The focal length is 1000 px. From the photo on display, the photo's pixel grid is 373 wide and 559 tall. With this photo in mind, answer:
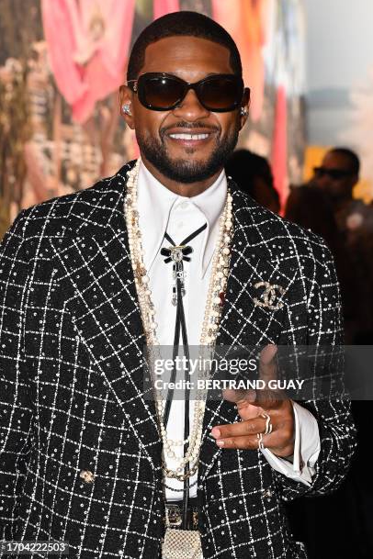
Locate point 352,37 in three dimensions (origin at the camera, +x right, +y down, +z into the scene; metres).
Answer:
(1.30, -1.90, 7.86)

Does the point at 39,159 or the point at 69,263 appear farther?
the point at 39,159

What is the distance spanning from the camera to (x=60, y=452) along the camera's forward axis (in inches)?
87.1

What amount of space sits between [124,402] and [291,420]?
0.37 metres

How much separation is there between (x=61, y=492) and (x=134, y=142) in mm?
4262

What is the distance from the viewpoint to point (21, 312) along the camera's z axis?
2.28m

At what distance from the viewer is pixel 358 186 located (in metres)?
7.68

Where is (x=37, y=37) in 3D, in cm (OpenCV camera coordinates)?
(-83, -134, 554)

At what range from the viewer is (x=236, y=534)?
2.26 meters

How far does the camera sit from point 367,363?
16.2ft

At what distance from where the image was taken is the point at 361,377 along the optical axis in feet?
15.4

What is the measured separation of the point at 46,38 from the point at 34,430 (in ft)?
12.3

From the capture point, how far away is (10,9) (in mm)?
5382

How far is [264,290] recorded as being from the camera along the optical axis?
7.88ft

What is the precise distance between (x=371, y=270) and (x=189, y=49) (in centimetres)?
511

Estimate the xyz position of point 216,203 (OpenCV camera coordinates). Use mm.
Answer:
(73, -186, 2447)

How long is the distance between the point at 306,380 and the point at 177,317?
368 millimetres

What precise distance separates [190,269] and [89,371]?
37 cm

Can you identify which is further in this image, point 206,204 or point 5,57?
point 5,57

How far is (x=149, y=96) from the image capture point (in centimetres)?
231

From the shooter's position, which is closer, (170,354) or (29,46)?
(170,354)
